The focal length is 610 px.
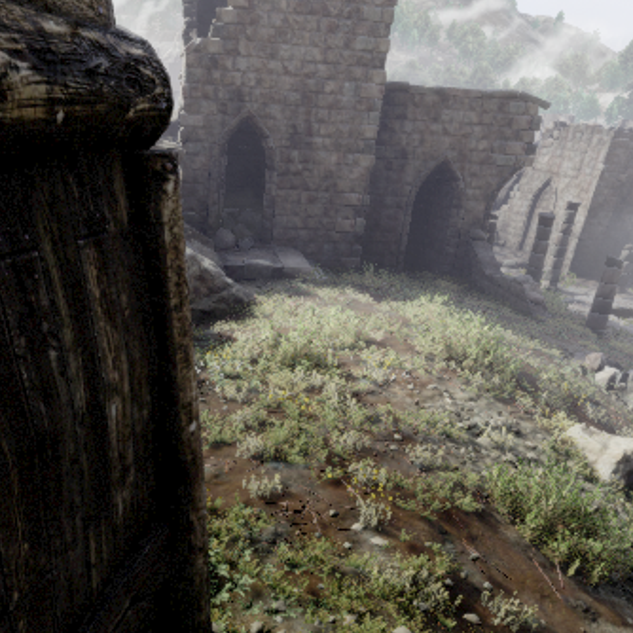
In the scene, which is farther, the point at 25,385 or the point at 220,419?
the point at 220,419

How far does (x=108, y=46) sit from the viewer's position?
7.34 ft

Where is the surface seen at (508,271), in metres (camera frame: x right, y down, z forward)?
(9.13, -2.19, 31.02)

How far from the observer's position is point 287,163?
18.9m

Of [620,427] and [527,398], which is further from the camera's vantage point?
[620,427]

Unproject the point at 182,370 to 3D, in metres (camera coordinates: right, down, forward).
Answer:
(-0.72, 0.29, 3.16)

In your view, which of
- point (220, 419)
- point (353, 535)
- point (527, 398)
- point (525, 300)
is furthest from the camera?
point (525, 300)

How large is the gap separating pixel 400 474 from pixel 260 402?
2.49 metres

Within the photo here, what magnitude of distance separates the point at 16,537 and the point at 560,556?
616 cm

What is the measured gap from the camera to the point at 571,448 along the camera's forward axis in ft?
33.5

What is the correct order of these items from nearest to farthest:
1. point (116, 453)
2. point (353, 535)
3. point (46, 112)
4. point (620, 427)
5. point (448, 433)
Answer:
point (46, 112) < point (116, 453) < point (353, 535) < point (448, 433) < point (620, 427)

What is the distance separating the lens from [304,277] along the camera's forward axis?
1761 centimetres

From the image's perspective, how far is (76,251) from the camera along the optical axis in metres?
2.22

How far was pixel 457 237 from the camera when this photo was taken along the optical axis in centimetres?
2219

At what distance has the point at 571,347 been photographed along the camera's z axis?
57.0 feet

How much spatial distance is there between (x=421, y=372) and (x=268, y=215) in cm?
985

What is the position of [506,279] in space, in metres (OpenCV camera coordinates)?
(5.91, -1.19, 20.26)

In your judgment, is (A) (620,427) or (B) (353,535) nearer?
(B) (353,535)

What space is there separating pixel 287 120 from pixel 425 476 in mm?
13719

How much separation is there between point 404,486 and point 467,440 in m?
2.66

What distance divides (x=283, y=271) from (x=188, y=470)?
47.2ft

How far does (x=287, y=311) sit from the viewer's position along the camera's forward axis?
13.7m

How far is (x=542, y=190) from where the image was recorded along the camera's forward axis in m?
34.4
